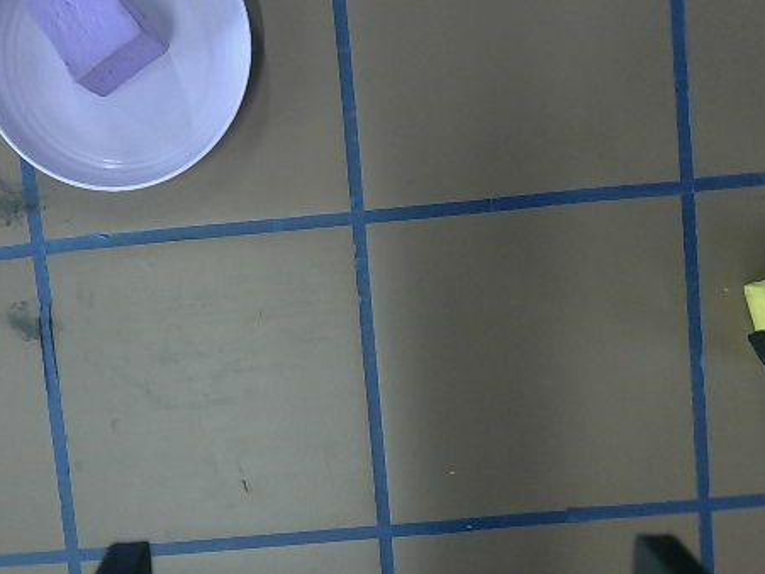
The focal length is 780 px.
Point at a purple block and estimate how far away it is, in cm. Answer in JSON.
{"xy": [85, 12], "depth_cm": 51.3}
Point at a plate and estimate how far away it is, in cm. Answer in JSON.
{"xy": [138, 136], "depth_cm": 57.7}
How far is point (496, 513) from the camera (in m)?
0.593
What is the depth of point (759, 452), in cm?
58.3
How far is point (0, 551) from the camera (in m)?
0.606
